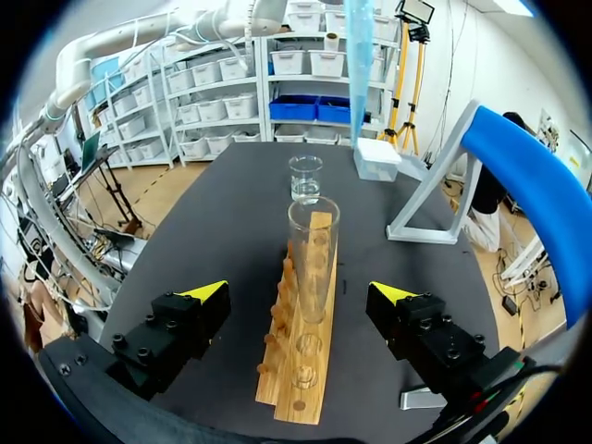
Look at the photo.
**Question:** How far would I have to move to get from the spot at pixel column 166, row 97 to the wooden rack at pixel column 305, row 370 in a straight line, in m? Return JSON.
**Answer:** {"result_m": 2.51}

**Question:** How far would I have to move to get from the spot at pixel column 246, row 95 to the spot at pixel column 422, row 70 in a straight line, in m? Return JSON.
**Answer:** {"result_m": 1.93}

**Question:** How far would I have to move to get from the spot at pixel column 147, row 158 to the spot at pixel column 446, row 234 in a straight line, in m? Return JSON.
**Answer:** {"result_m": 3.32}

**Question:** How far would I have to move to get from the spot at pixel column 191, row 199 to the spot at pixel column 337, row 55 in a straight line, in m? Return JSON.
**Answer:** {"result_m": 1.49}

